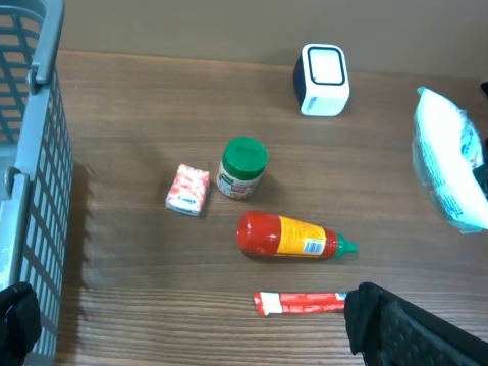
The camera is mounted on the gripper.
how far do the fingers have to go forward to get to the pale pouch near (x=446, y=147)
Tell me briefly. 7.0 inches along the approach axis.
Left or right of the gripper: the pale pouch near (x=446, y=147)? Tell me briefly. I'd say right.
